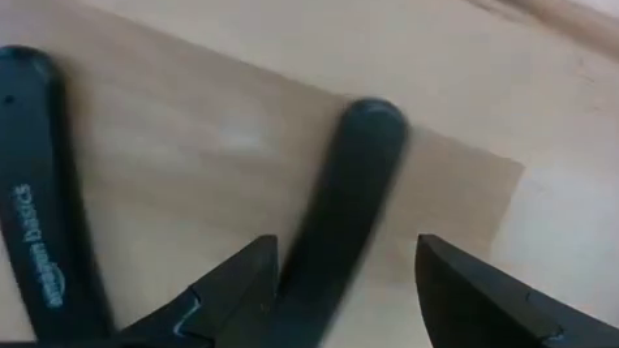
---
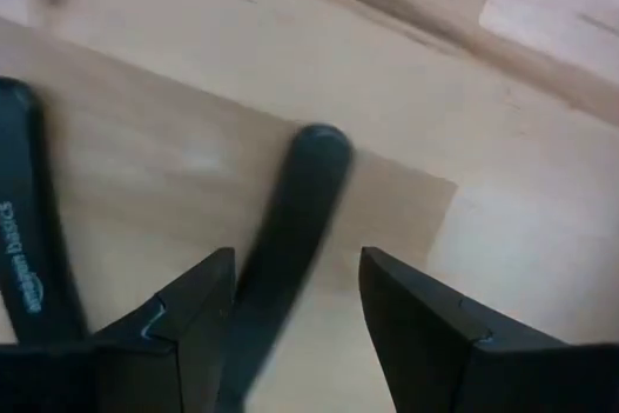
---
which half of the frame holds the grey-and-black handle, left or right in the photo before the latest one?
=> left
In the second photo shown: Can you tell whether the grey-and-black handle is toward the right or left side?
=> left
